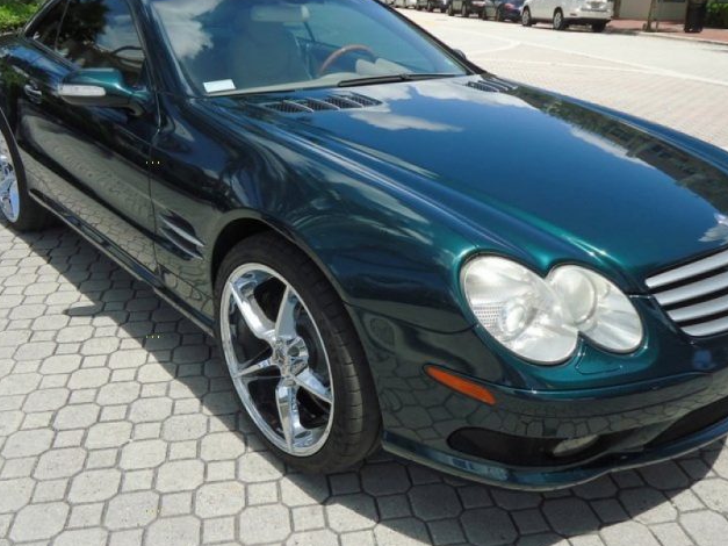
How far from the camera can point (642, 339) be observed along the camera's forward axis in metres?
1.83

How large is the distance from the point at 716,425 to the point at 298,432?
138 cm

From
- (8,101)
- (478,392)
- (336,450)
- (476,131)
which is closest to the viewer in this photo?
(478,392)

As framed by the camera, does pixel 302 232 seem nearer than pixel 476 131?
Yes

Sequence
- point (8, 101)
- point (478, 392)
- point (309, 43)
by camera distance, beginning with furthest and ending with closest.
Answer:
point (8, 101), point (309, 43), point (478, 392)

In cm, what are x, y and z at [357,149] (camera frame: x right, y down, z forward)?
(-2, -42, 231)

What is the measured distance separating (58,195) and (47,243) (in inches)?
37.3

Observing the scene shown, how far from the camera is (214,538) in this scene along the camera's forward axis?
2175 mm

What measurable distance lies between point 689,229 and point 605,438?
71 centimetres

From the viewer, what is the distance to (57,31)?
395cm

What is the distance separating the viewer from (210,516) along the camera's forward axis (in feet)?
7.43

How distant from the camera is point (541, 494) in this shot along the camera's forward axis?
7.83 ft

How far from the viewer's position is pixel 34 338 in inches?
133

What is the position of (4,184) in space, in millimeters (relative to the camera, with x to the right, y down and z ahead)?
(-2421, -597, 4628)

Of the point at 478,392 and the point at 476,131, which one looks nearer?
the point at 478,392

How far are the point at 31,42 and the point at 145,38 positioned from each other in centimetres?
168

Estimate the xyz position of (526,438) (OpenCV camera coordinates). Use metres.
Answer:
(0.45, 0.45, 1.85)

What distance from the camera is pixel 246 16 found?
3114 mm

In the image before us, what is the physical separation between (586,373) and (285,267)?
97cm

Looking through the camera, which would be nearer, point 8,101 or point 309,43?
point 309,43

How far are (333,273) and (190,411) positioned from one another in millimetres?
1160

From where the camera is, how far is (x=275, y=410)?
254cm

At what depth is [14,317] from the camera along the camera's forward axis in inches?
142
